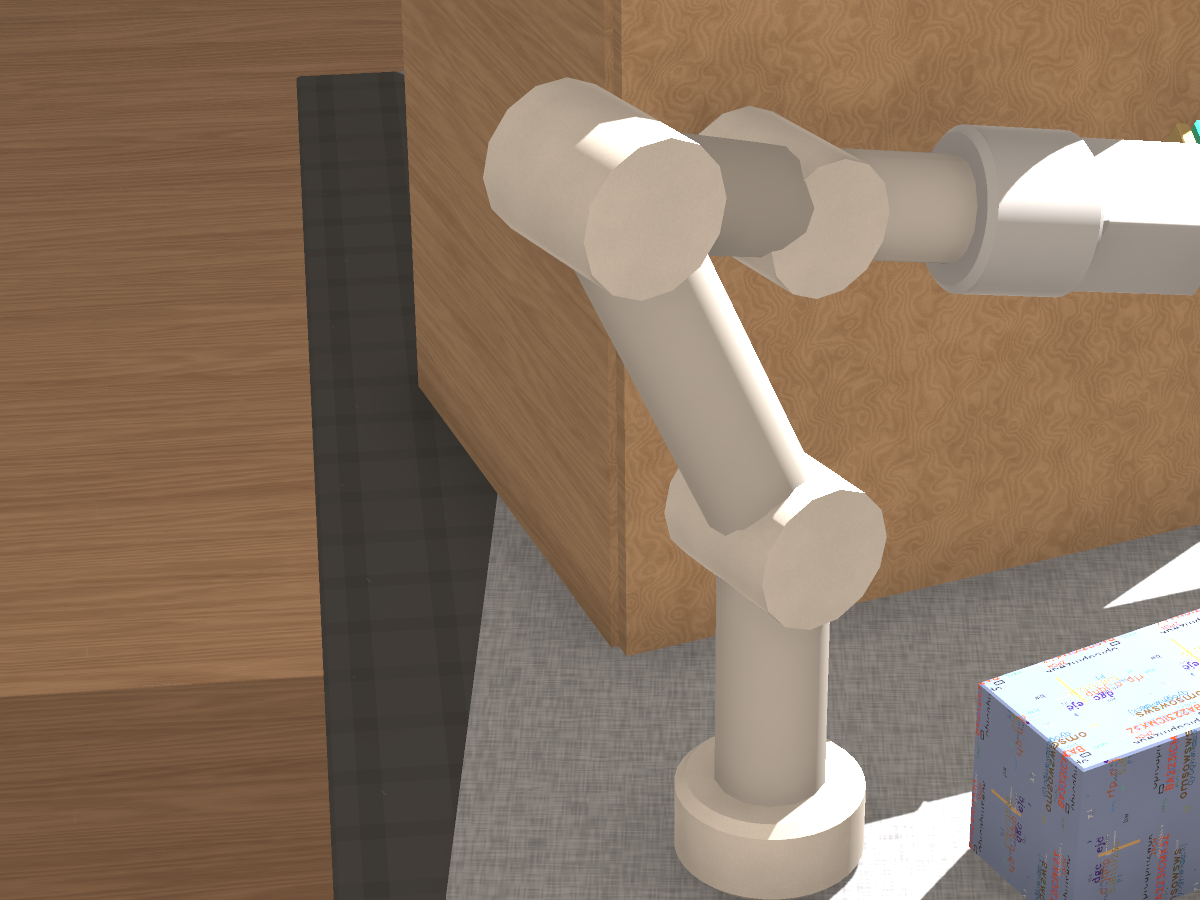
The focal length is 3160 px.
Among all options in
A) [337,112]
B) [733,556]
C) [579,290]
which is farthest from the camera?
[337,112]

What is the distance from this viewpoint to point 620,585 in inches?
50.98

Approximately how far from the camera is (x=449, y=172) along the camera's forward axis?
1.395m

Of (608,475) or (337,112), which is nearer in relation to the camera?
(608,475)

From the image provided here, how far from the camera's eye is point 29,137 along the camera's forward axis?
359.8 cm

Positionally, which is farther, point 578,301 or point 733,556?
point 578,301

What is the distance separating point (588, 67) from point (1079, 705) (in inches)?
11.91

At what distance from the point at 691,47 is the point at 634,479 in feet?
0.602

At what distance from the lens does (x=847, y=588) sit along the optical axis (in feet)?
3.642

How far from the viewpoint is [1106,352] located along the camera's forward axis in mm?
1326

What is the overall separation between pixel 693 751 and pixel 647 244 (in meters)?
0.264

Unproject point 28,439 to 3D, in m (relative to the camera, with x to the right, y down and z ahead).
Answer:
(-0.541, -0.010, 2.988)

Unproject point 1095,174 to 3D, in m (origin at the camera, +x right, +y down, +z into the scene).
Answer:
(0.186, -0.103, 1.184)

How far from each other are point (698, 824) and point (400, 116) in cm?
73.0

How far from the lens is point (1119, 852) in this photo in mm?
1132

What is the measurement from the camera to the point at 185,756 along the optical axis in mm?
2534

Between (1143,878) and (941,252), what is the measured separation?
0.795 ft

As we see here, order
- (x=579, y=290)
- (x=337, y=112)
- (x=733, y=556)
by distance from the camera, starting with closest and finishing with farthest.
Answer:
(x=733, y=556)
(x=579, y=290)
(x=337, y=112)

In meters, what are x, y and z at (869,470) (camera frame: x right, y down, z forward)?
(0.112, 0.008, 1.308)

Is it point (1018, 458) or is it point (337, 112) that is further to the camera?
point (337, 112)

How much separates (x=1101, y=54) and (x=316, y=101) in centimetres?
66.5

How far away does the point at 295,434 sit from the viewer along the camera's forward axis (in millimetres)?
2991

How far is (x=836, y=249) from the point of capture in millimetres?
1155
